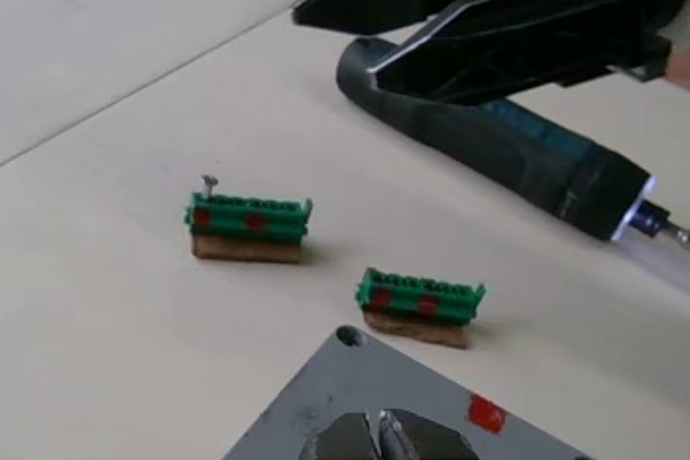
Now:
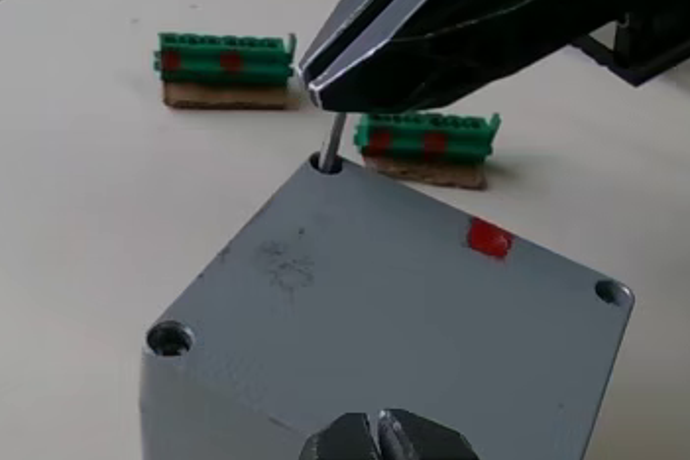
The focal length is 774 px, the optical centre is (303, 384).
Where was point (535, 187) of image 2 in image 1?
[511, 350]
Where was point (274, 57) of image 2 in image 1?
[292, 219]
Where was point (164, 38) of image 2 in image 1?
[196, 197]
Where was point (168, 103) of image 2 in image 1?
[195, 253]
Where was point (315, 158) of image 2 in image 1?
[340, 332]
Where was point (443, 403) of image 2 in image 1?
out of view
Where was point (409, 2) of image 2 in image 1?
moved
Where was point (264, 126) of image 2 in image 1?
[277, 279]
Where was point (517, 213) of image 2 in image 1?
[498, 374]
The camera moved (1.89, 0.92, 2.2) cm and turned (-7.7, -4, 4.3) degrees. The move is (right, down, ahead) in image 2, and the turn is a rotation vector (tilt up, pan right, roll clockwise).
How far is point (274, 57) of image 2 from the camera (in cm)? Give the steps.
Match in image 1: (292, 219)
Lens distortion: small
With the camera's turn undone = (292, 219) rotated by (7.7, 4, -4.3) degrees = (330, 105)
Disparity in x = 330 - 274 = 56 px
Pixels from centre = 330 - 303 = 27 px
Depth = (focal length * move right - pixels from centre * move ahead) / disparity = (774 * 1.89 - 27 * 2.2) / 56 = (1462.86 - 59.4) / 56 = 1403.46 / 56 = 25.1 cm
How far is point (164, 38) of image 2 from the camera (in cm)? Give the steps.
Match in image 1: (196, 197)
Lens distortion: small
With the camera's turn undone = (196, 197) rotated by (7.7, 4, -4.3) degrees = (229, 92)
Disparity in x = 229 - 164 = 65 px
Pixels from centre = 229 - 303 = -74 px
Depth = (focal length * move right - pixels from centre * move ahead) / disparity = (774 * 1.89 - (-74) * 2.2) / 65 = (1462.86 - (-162.8)) / 65 = 1625.66 / 65 = 25.0 cm
